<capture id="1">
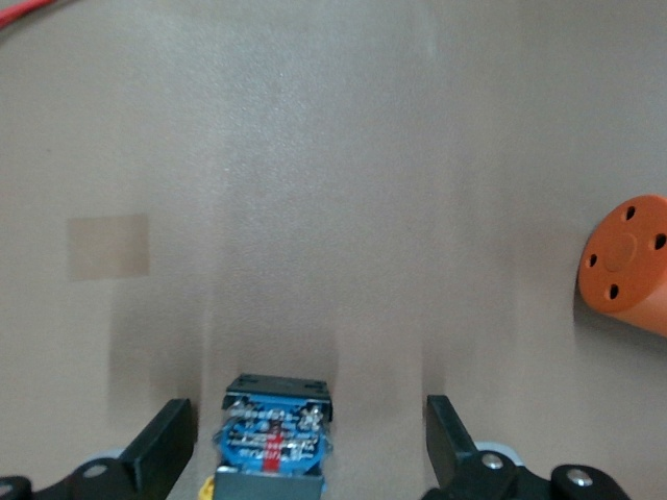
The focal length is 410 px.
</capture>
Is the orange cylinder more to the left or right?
right
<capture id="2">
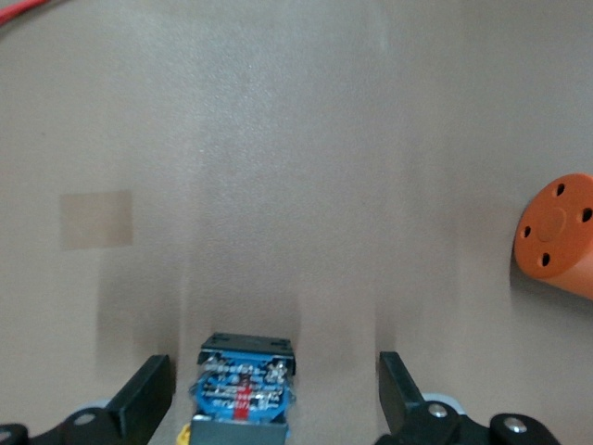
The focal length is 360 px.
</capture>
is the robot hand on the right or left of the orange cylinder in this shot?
left
